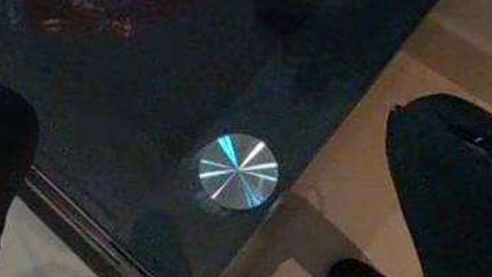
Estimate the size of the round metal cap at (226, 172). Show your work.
Physical span: about 3.0 cm
Endpoints: (196, 172), (278, 172)
Span in the image = 278 - 196 = 82 px
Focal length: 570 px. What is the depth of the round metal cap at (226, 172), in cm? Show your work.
Distance = focal length * physical span / span in the image = 570 * 3.0 / 82 = 20.9 cm
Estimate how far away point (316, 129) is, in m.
0.213
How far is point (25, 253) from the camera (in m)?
0.764
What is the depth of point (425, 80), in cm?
83.6
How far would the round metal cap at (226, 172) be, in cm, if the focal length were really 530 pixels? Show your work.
Distance = focal length * physical span / span in the image = 530 * 3.0 / 82 = 19.4 cm
